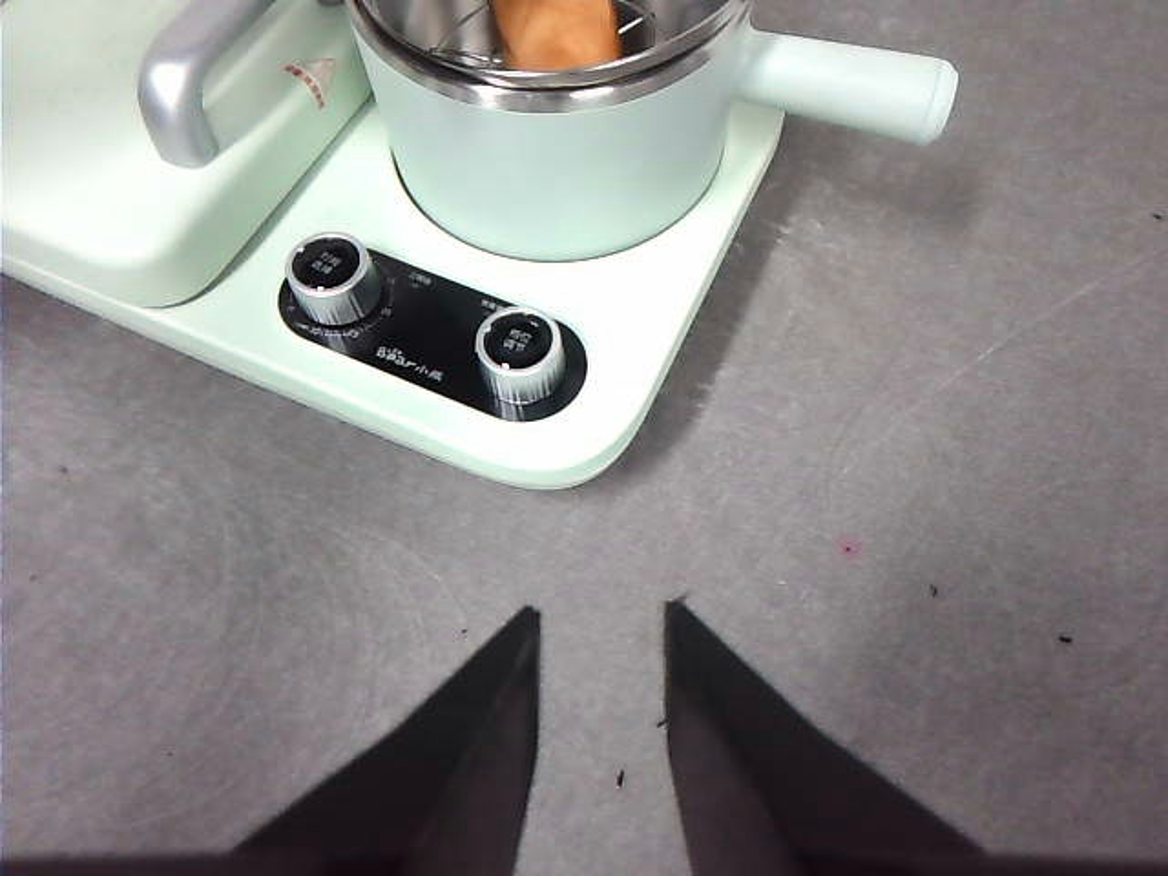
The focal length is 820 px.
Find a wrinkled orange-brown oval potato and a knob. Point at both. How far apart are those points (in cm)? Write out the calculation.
Wrinkled orange-brown oval potato: pixel (550, 35), depth ≈ 31.1 cm
Knob: pixel (331, 272), depth ≈ 32.5 cm
Offset in the image plane ≈ 12.3 cm
Depth offset = 32.5 − 31.1 = 1.4 cm
Total distance = √(offset in the image plane² + depth offset²) = √(12.3² + 1.4²) = 12.4 cm
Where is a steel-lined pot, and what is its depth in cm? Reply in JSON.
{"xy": [566, 165], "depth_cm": 30.7}
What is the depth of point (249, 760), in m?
0.31
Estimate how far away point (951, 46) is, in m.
0.50
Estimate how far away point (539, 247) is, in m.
0.35
